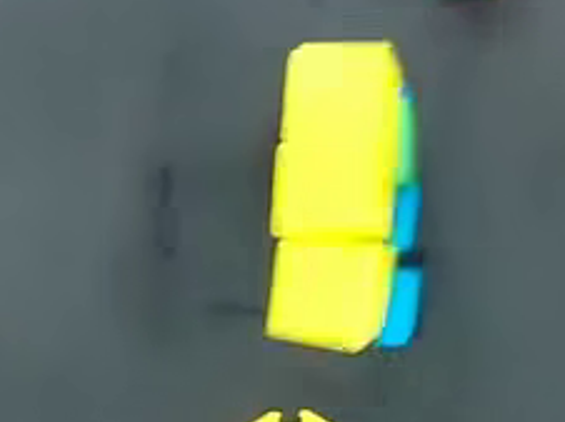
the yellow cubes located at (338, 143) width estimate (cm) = 4
